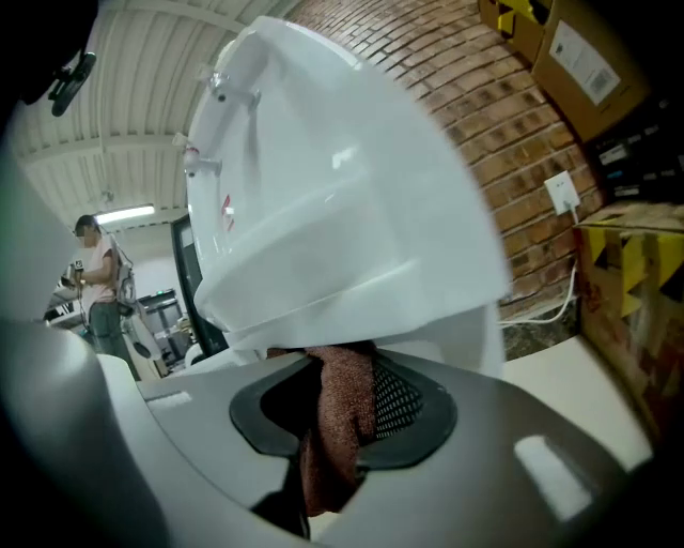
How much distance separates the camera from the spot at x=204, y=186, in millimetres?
The camera is 207 millimetres from the spot at x=204, y=186.

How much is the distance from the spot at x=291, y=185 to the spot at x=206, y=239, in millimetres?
About 196 millimetres.

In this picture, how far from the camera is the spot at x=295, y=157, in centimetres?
It's about 10.2 centimetres away.

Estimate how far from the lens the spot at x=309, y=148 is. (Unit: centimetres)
It's 9.3 centimetres away.

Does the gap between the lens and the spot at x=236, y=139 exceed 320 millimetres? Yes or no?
No.

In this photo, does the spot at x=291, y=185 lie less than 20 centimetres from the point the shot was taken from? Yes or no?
Yes.

